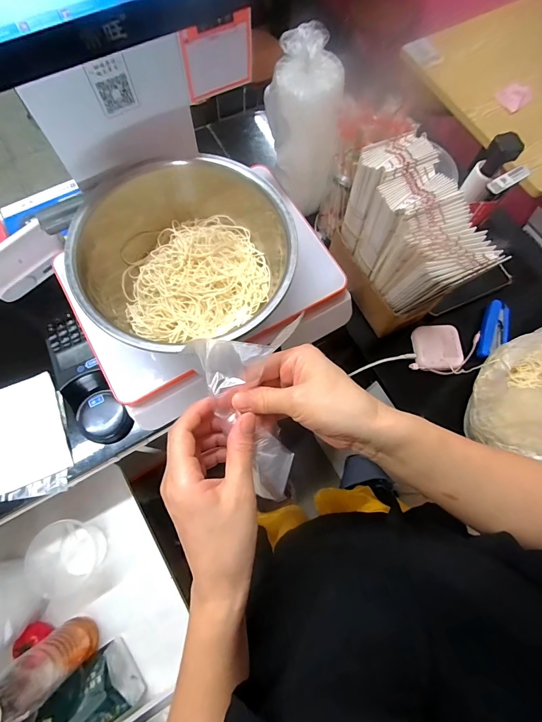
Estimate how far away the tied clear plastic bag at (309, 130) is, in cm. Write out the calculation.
Edges: (316, 20), (297, 207)
Physical size ≈ 26.9 cm
Apparent size = √((316 - 297)² + (207 - 20)²) = 188 px
Focal length ≈ 360 px
Distance = focal length × physical size / apparent size = 360 × 26.9 / 188 = 51.5 cm
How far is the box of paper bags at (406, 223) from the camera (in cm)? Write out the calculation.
Edges: (363, 148), (441, 298)
Physical size ≈ 24.0 cm
Apparent size = √((441 - 363)² + (298 - 148)²) = 169 px
Distance = focal length × physical size / apparent size = 360 × 24.0 / 169 = 51.1 cm
